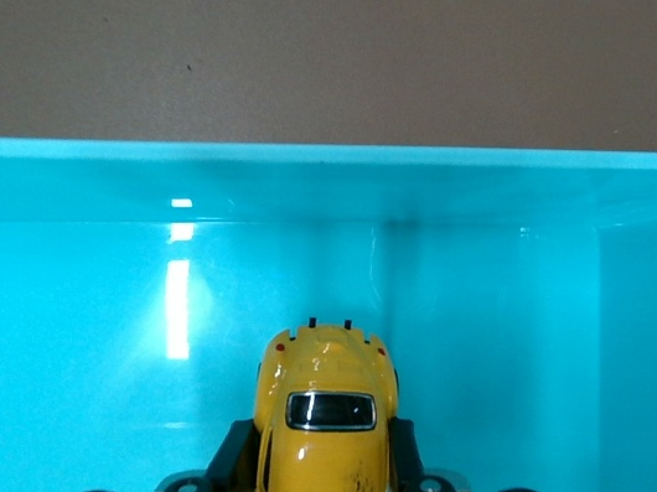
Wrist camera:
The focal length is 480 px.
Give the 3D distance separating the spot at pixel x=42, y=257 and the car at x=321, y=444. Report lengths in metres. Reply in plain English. Roughly 0.142 m.
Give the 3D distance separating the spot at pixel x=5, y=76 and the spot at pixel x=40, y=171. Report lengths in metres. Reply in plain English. Roughly 0.115 m.
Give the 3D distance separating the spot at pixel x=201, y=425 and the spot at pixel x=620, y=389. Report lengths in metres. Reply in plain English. Roughly 0.188 m.
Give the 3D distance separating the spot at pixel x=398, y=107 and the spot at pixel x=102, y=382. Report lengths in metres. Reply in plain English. Roughly 0.175 m.
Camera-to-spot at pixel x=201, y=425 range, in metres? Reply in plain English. Estimated at 0.206 m.
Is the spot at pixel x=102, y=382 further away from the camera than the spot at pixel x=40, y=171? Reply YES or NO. YES
